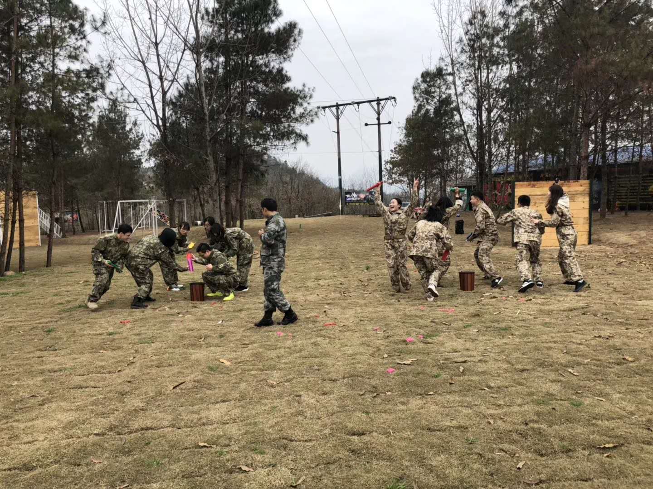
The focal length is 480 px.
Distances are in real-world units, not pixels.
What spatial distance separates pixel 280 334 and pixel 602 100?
1589 centimetres

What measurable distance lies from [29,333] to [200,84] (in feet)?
48.9

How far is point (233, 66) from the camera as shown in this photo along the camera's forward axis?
22.9 meters

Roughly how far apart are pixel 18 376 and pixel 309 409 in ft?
10.6

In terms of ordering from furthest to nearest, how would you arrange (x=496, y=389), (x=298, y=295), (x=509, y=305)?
1. (x=298, y=295)
2. (x=509, y=305)
3. (x=496, y=389)

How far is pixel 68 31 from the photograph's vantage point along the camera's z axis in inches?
599

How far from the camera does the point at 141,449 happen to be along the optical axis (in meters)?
3.34

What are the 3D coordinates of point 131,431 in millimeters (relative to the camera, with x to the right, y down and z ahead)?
(-1481, 1423, 3617)

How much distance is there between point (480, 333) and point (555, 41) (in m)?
16.2

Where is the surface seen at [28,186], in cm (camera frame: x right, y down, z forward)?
(-1145, -222, 1830)

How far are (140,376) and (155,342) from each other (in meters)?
1.26

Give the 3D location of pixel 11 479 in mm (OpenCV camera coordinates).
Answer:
(-1995, 1487, 3008)

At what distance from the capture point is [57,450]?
11.0 ft

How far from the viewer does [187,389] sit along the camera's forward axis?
443 cm

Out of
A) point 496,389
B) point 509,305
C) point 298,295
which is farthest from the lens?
point 298,295

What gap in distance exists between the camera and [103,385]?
4602 mm

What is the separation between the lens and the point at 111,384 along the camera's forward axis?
4.61 metres

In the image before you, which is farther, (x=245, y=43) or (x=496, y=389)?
(x=245, y=43)

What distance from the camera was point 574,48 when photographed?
1675 cm

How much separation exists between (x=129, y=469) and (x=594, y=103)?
62.1 feet

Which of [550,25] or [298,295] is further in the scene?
[550,25]

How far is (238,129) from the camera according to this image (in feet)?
70.2
